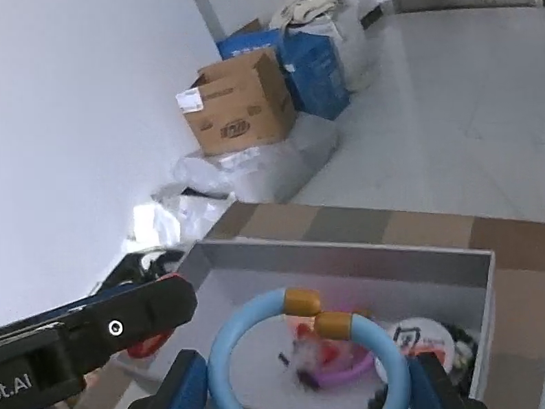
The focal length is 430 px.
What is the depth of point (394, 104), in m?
1.34
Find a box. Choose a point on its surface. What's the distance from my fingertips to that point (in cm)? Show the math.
Where the fingertips would meet: at (313, 366), depth ~ 12.9 cm
Box: at (238, 105), depth ~ 105.2 cm
Forward = object depth - fingertip depth = 105.2 - 12.9 = 92.3 cm
Right of the fingertips ~ -18.8 cm
Down from the fingertips ~ -41.3 cm
Distance = sqrt(forward**2 + right**2 + down**2) = sqrt(92.3**2 + (-18.8)**2 + (-41.3)**2) = 102.9 cm
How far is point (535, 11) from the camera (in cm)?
171.2
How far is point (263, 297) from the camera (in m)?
0.13
